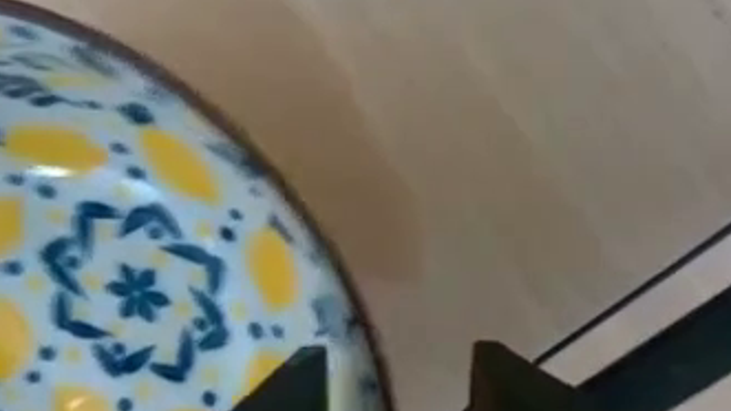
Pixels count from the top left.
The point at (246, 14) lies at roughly 14.3 centimeters from the camera.
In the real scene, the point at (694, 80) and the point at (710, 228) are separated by 2.8 centimeters, point to point.
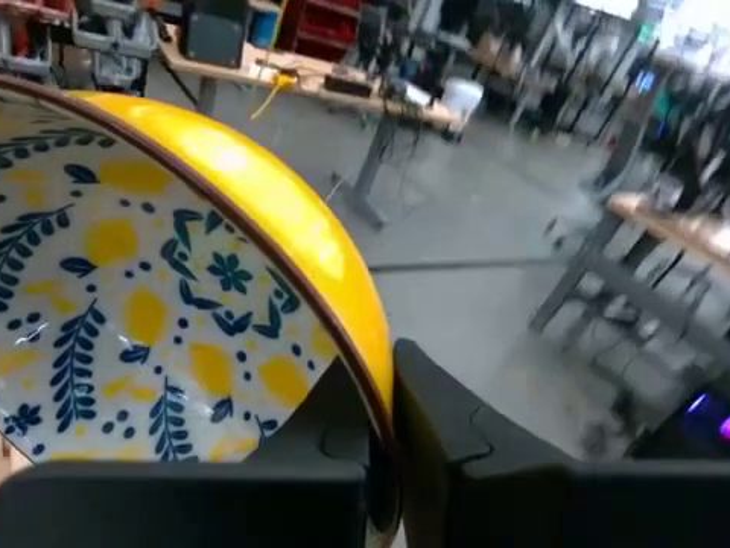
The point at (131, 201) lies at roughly 13.7 centimeters from the camera.
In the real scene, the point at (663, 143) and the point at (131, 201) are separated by 414.3 centimeters, point to point.
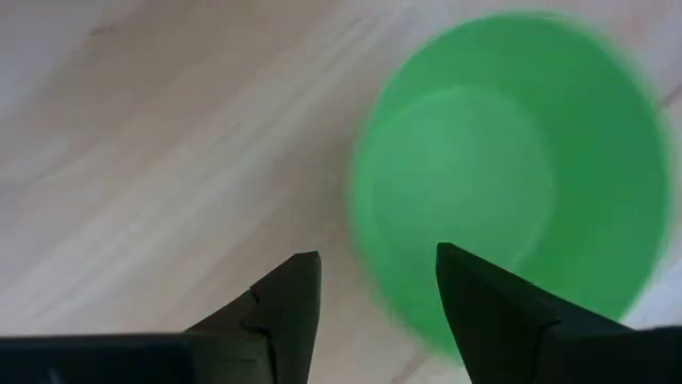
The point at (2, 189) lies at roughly 12.6 centimeters from the camera.
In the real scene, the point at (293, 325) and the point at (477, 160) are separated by 11.3 centimeters, point to point.
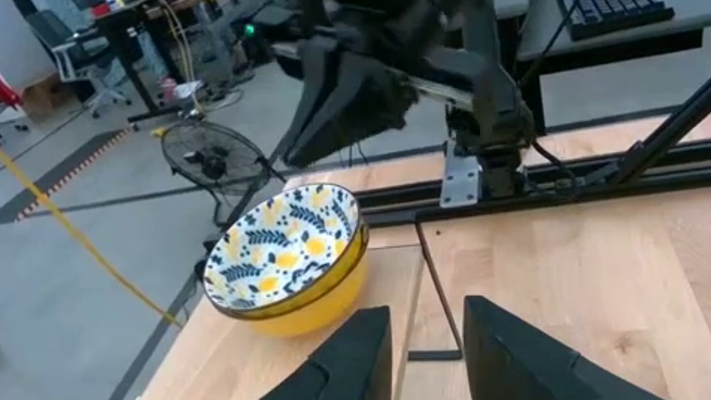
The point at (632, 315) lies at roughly 43.3 centimeters from the camera.
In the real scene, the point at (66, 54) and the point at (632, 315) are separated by 571.5 centimeters, point to point.
